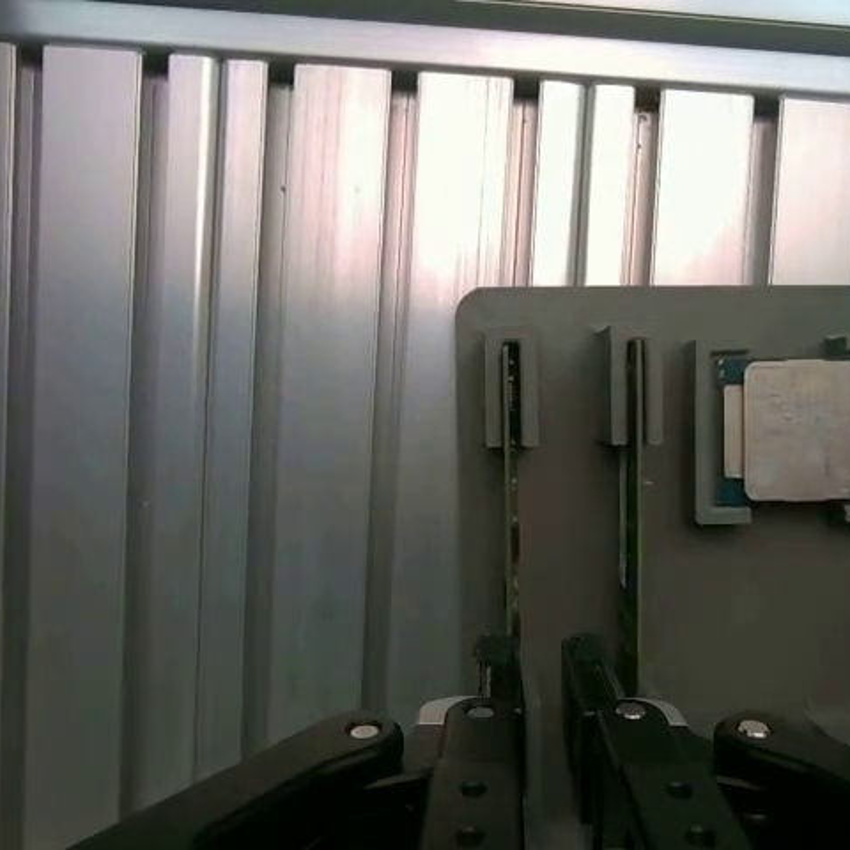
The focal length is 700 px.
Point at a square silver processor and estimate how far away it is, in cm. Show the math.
Location: (801, 417)
Endpoints: (802, 360), (802, 502)
Size in pixels = 502 − 360 = 142 px
Physical size ≈ 4.3 cm
Depth = focal length × physical size ÷ size in pixels = 700 × 4.3 ÷ 142 = 21.2 cm
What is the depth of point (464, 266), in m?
0.228
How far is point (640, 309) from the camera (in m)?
0.224
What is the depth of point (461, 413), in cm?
22.5
